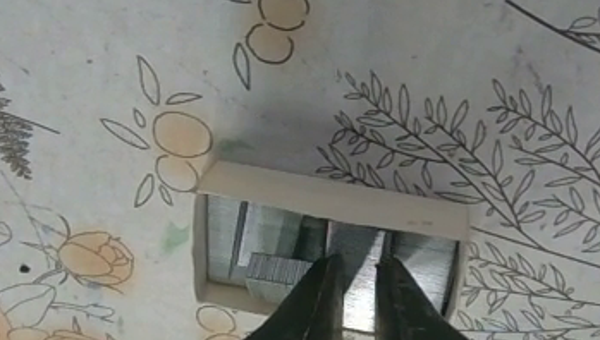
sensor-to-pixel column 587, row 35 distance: 12.8 cm
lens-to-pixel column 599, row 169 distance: 14.0 cm
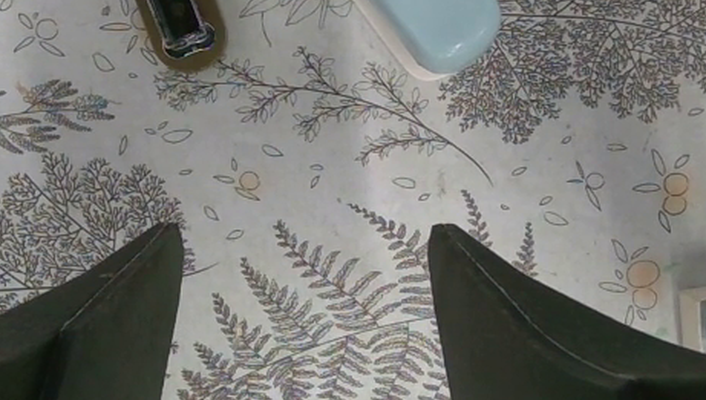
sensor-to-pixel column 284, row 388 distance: 26.4 cm
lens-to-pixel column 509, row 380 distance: 9.5 cm
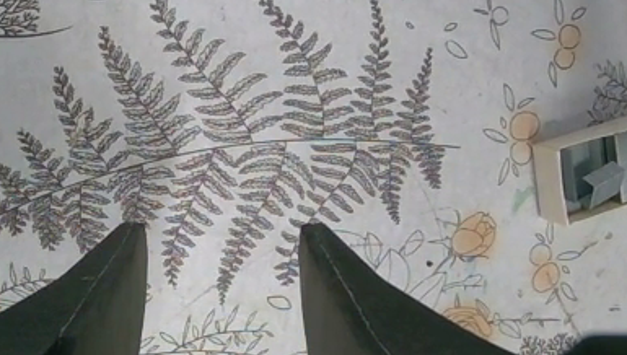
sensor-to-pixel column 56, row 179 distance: 20.2 cm
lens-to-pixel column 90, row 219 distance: 20.8 cm
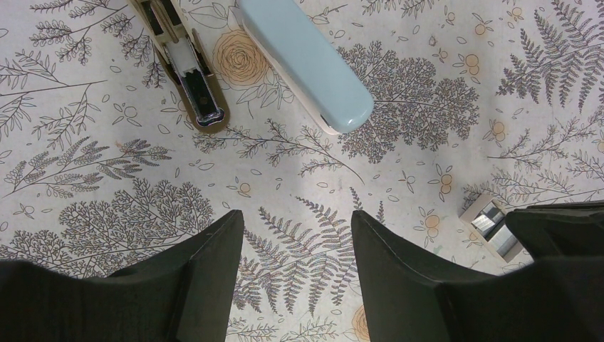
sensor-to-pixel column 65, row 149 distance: 20.8 cm
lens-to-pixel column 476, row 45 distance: 23.9 cm
